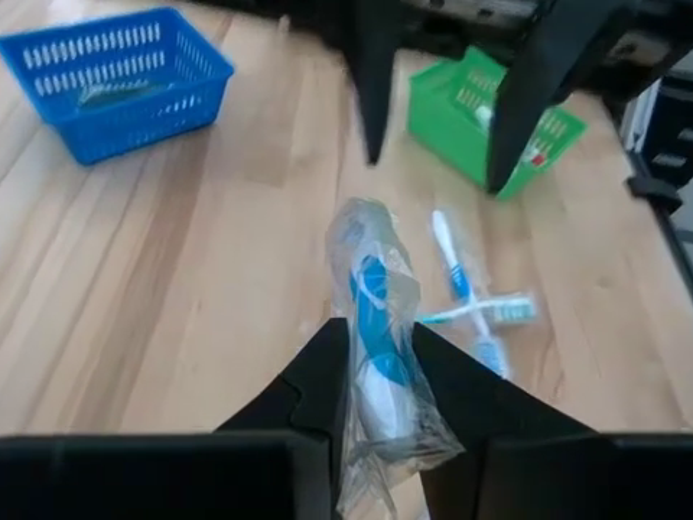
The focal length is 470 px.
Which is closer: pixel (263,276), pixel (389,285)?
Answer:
Pixel (389,285).
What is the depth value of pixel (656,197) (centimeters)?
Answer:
50.2 cm.
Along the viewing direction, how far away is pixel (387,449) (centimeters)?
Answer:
7.8 cm.
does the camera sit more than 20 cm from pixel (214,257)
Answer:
Yes.
